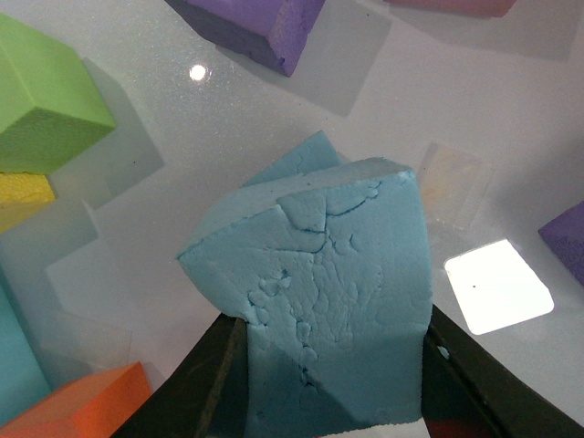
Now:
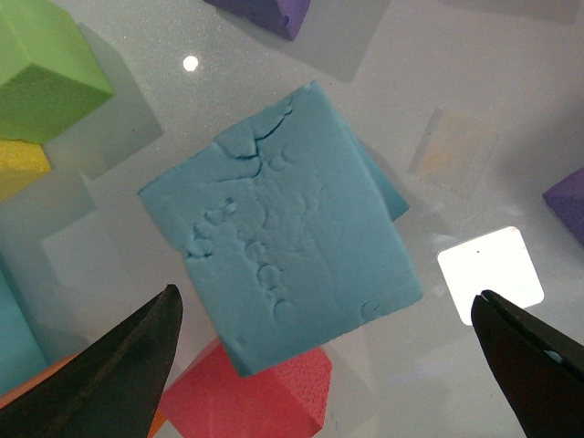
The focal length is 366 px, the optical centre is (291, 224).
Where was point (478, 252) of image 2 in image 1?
[474, 286]
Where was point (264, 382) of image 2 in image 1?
hidden
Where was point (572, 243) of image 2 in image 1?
[569, 278]
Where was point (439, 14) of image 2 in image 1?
[434, 51]
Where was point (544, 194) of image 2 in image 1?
[539, 231]
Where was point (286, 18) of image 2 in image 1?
[282, 59]
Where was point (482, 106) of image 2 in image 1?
[477, 141]
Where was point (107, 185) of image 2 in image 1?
[109, 214]
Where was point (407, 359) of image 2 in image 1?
hidden
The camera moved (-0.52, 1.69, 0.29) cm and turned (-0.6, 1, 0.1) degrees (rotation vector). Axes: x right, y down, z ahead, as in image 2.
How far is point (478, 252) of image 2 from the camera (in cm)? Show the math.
Same point in image 1: (474, 286)
Lens distortion: small
With the camera's turn undone = (474, 286) rotated by (0.6, -1, -0.1) degrees = (466, 281)
Parallax in y = 281 - 252 = 29 px
Pixels from centre = 281 - 224 = 57 px
Depth = (focal length * move down - pixels from centre * move ahead) / parallax = (366 * 1.69 - 57 * 0.29) / 29 = (618.54 - 16.53) / 29 = 602.01 / 29 = 20.8 cm
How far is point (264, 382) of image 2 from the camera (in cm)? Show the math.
Same point in image 1: hidden, so can't triangulate
Depth by eye: about 16.3 cm
